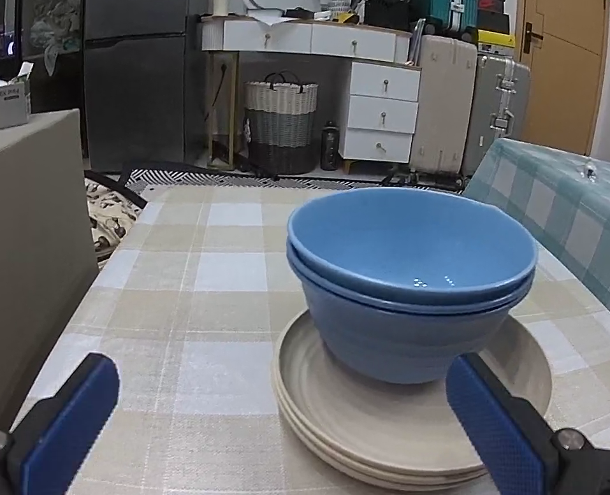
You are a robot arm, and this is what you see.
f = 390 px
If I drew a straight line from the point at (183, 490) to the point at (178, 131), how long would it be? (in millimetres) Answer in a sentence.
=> My estimate is 1669 millimetres.
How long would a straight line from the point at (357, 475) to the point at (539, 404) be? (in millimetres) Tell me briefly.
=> Estimated: 124 millimetres.
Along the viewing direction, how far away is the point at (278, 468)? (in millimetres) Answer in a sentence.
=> It's 209 millimetres away.
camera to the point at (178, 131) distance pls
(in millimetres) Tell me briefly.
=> Close to 1637 millimetres.
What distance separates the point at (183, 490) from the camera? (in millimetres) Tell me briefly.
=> 186 millimetres or so.
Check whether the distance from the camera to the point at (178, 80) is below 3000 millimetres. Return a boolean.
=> true
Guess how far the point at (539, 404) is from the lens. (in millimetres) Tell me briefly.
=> Looks like 203 millimetres.
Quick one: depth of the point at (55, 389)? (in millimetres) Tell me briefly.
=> About 230 millimetres.
